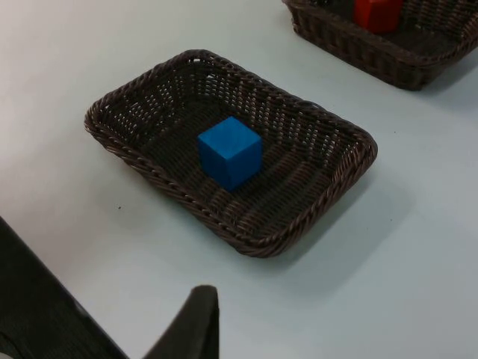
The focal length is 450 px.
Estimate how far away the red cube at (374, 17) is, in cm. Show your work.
True size ≈ 6.5 cm
Opposite edges: (353, 17), (399, 17)
Size in the image = 399 - 353 = 46 px
Distance = focal length · true size / size in the image = 450 · 6.5 / 46 = 63.6 cm
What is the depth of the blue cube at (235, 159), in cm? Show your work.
True size ≈ 6.9 cm
Opposite edges: (214, 126), (248, 179)
Size in the image = √((248 - 214)² + (179 - 126)²) = 63 px
Distance = focal length · true size / size in the image = 450 · 6.9 / 63 = 49.3 cm
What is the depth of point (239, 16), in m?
0.76
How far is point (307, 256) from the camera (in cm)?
45.0
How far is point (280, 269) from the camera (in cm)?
44.2
